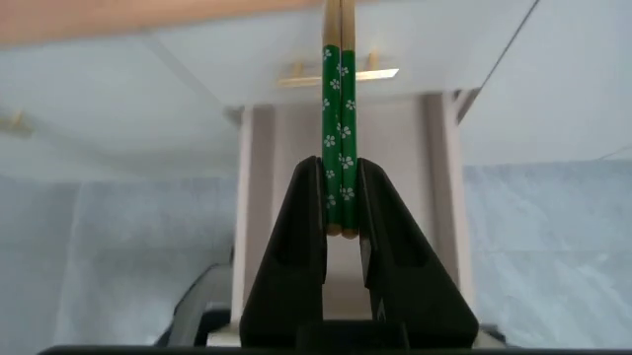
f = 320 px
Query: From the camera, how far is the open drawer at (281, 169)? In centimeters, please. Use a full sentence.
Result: From the lens, the open drawer at (281, 169) is about 68 centimeters away.
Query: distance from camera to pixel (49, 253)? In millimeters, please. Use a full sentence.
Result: In this image, the depth of pixel (49, 253) is roughly 1106 millimeters.
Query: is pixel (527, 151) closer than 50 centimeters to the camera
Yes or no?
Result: No
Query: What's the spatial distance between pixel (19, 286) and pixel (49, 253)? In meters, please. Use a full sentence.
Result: The segment joining pixel (19, 286) and pixel (49, 253) has a length of 0.12 meters.
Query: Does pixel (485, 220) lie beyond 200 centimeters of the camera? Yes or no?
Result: No
